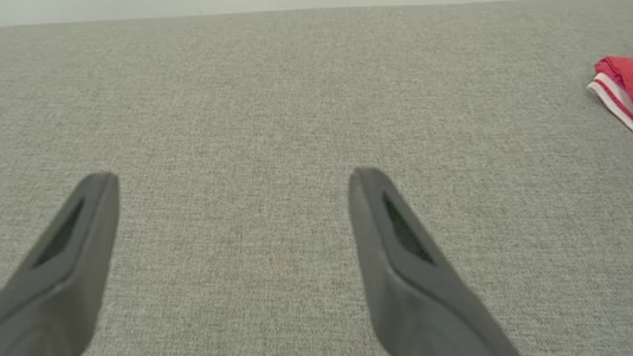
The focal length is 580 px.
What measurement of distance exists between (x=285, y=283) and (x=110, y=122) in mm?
150

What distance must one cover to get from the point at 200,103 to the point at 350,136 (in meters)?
0.090

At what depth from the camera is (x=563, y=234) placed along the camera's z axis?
0.243 meters

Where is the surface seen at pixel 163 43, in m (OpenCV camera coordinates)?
(-0.110, -0.098, 0.406)

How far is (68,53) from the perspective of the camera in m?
0.395

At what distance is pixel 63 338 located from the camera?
79 millimetres

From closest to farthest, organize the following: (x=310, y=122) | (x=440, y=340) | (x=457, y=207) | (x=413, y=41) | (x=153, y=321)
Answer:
(x=440, y=340)
(x=153, y=321)
(x=457, y=207)
(x=310, y=122)
(x=413, y=41)

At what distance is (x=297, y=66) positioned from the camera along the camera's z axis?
0.361 m

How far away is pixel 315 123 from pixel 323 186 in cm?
5.2

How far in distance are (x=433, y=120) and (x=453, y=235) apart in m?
0.083

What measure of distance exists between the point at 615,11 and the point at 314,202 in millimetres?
315

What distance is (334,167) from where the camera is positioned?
0.274 m

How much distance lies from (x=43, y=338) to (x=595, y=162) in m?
0.264

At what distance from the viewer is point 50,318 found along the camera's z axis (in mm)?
76

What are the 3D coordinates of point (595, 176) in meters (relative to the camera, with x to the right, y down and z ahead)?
(0.123, -0.001, 0.270)

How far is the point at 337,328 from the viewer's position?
209mm

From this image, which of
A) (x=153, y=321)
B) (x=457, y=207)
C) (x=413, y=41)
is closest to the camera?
(x=153, y=321)

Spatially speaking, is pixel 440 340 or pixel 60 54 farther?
pixel 60 54

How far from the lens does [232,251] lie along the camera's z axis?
0.769ft

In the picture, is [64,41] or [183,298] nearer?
[183,298]

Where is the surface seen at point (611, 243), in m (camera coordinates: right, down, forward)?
(0.115, 0.025, 0.240)

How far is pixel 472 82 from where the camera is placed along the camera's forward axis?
0.340 meters

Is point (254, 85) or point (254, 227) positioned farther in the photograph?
point (254, 85)
